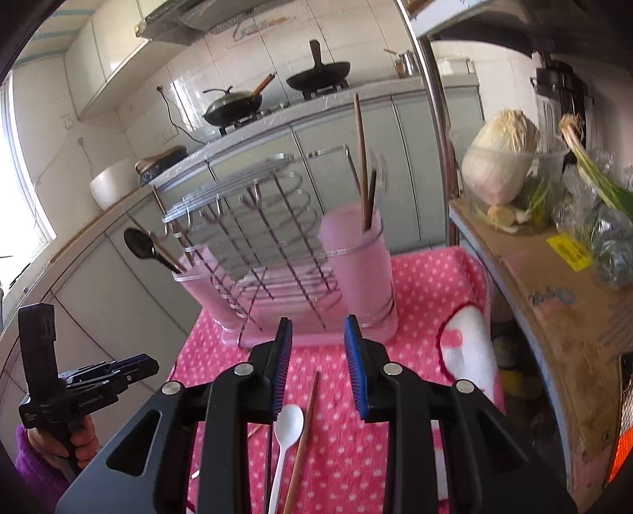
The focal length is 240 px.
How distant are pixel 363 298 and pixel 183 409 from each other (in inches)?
8.46

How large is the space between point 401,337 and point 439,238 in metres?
0.94

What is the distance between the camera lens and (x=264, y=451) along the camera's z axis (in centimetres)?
22.1

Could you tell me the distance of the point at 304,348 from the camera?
33.1 cm

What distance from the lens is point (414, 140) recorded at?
0.80 m

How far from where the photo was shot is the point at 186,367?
0.36 m

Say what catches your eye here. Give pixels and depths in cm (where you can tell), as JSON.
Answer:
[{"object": "cardboard box", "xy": [554, 297]}, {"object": "cup", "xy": [358, 269], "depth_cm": 22.7}, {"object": "black spoon", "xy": [144, 245], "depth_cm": 25.9}, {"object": "white spoon", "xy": [286, 435], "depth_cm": 22.6}, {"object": "steel pole", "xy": [442, 126], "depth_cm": 37.8}, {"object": "rack", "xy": [253, 245], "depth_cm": 116.4}]

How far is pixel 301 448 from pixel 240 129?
38.54 inches

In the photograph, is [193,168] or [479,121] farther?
[193,168]

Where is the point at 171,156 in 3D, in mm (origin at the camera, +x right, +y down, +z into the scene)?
(-743, -535, 974)

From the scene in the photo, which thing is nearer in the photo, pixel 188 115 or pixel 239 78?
pixel 239 78

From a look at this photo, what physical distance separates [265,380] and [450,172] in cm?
52.1

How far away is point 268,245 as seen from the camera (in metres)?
1.15

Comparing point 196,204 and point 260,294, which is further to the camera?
point 260,294

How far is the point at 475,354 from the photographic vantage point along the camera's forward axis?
0.736 feet

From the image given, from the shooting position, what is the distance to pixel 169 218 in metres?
0.21

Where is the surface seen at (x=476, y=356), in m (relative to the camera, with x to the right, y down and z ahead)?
(0.182, 0.108, 0.221)

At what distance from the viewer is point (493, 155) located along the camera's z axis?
27.2 centimetres
